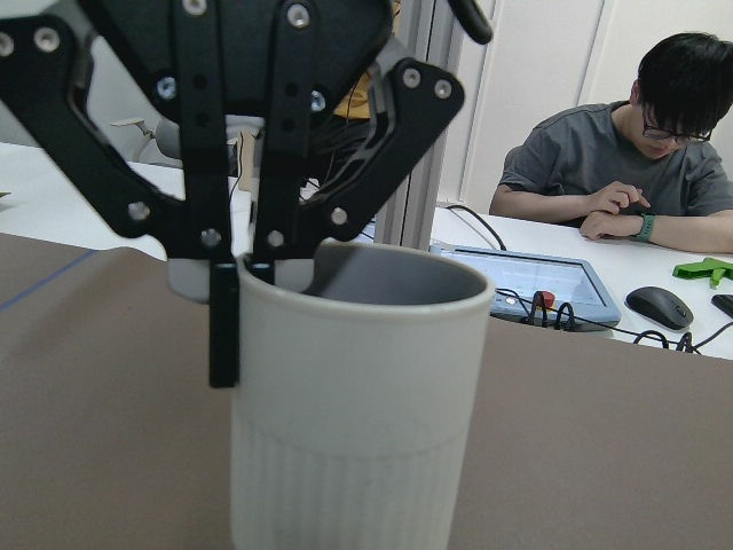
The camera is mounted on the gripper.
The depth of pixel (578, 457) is 43.8 cm.
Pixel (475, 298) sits 13.8 cm from the camera.
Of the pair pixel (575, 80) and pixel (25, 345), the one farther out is pixel (575, 80).
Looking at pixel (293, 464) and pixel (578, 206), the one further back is pixel (578, 206).
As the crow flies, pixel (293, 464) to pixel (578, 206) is 124.7 cm.
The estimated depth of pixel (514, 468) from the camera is 42.1 cm.
